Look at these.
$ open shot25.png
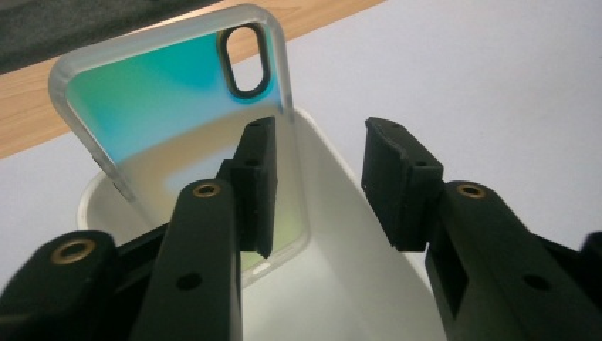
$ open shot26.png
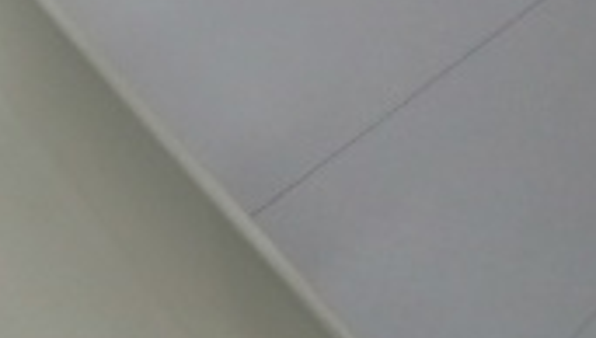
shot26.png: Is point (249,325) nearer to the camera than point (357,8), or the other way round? point (249,325)
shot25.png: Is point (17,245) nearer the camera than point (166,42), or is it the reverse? point (166,42)
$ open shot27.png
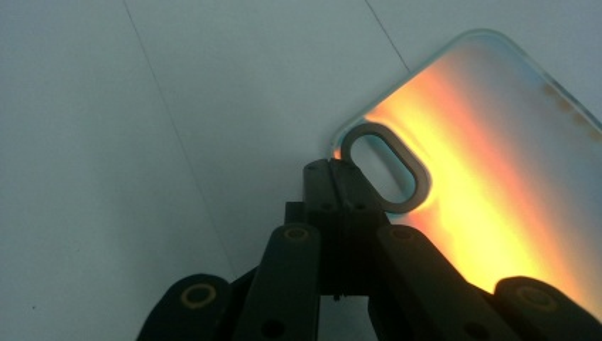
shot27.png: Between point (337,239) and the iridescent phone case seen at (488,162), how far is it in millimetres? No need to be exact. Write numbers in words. sixty-nine millimetres
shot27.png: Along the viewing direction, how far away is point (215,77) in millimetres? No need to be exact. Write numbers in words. one hundred twenty-six millimetres
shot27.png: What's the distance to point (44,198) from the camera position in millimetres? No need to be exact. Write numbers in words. one hundred twenty-eight millimetres
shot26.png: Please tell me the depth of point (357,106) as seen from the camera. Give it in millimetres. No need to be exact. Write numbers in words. two hundred seventy-two millimetres
